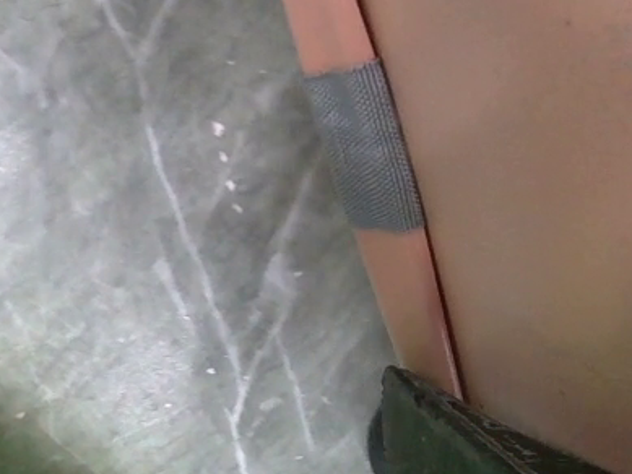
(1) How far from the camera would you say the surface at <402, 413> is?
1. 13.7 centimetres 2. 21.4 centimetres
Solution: 1
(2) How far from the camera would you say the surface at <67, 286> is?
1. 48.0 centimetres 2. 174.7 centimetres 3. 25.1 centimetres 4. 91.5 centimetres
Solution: 3
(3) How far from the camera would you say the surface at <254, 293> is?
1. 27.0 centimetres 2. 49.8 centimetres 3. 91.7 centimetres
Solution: 1
